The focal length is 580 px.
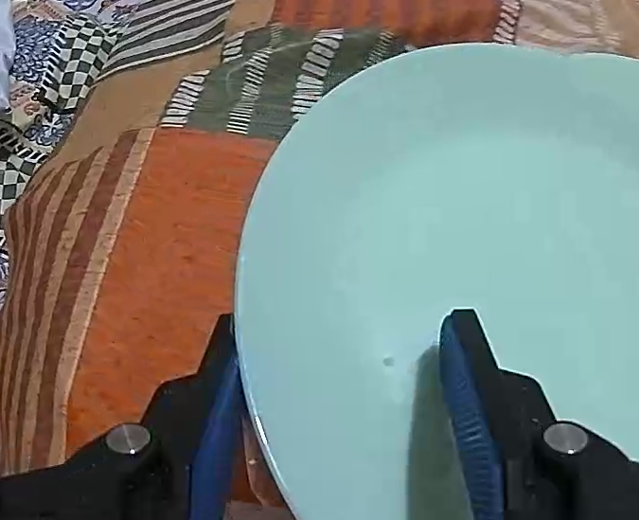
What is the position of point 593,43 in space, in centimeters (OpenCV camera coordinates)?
(22.4, -17.3, 41.4)

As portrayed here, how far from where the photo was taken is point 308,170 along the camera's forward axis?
13.0 cm

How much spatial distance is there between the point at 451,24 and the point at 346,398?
345 mm

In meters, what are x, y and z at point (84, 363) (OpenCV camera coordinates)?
(-0.093, 0.043, 0.216)

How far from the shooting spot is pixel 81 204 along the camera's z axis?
27.3cm

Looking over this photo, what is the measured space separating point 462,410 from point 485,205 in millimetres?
62

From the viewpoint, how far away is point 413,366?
12.3 centimetres

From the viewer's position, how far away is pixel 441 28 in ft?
1.252

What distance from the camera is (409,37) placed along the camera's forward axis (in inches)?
14.69

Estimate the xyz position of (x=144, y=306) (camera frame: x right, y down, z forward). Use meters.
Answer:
(-0.073, 0.020, 0.235)

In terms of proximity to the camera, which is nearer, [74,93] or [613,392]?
[613,392]

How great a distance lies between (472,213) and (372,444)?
6.4 cm

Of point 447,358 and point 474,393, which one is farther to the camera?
point 447,358

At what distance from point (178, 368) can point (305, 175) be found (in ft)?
0.397

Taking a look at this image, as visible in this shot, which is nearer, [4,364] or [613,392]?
[613,392]

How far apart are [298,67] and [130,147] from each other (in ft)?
0.390

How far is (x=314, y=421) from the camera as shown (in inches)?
4.25

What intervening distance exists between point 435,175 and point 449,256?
0.070 ft

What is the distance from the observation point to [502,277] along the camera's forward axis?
0.138 metres

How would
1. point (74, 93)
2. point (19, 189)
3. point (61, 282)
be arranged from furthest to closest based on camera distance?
point (74, 93) → point (19, 189) → point (61, 282)

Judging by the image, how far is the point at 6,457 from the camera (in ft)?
0.778

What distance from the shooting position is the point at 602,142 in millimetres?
156

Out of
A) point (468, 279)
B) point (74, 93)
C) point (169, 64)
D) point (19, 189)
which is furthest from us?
point (74, 93)
